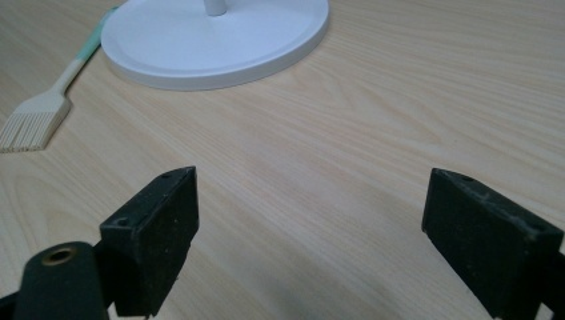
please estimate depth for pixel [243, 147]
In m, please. 0.176 meters.
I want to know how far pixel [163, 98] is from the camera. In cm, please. 21.2 centimeters.
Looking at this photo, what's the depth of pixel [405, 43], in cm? 23.8 centimeters.
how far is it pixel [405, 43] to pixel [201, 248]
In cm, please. 22.1 centimeters.
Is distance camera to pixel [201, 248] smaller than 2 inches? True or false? False.
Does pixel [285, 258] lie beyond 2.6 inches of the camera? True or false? True.
